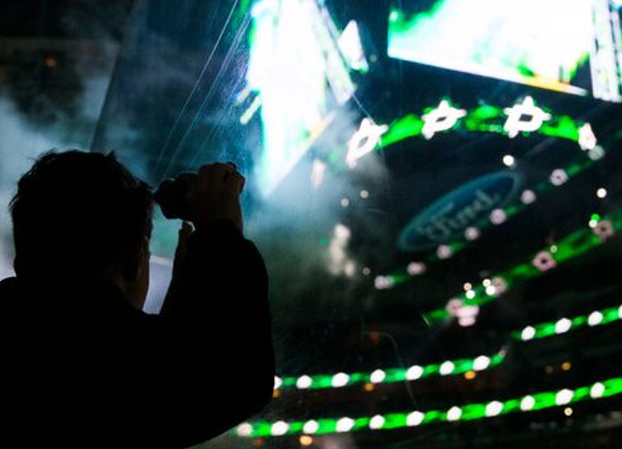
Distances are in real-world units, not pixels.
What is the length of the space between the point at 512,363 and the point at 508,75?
18.3 meters

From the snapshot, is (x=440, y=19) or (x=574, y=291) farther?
(x=574, y=291)

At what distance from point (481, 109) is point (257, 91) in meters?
1.97

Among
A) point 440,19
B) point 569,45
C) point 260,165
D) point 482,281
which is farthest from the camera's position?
point 482,281

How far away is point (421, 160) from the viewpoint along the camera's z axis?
137 inches

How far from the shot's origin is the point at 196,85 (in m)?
2.96

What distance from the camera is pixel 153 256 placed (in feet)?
9.56

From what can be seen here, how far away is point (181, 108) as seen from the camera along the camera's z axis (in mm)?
3193

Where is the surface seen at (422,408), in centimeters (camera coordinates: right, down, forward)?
(47, 77, 319)

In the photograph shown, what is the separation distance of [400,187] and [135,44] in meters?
1.93

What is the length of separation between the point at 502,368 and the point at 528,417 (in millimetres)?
1564

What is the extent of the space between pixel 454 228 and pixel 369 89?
3.83 metres

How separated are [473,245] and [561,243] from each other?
4141 mm

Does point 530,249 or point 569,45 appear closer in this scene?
point 569,45

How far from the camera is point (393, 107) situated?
295cm

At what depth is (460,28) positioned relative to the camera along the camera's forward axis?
3514 millimetres

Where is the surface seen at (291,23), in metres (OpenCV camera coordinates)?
(-0.06, -0.64, 2.52)

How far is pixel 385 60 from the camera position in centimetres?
281

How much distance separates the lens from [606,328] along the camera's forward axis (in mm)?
21072

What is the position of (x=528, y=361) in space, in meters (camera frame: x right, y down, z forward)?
(6.11, 3.87, 21.27)

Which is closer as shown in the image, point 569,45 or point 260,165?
point 260,165

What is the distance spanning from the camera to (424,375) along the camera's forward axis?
112 inches

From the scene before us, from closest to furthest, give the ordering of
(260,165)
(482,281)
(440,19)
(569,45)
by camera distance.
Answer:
(260,165) < (440,19) < (569,45) < (482,281)
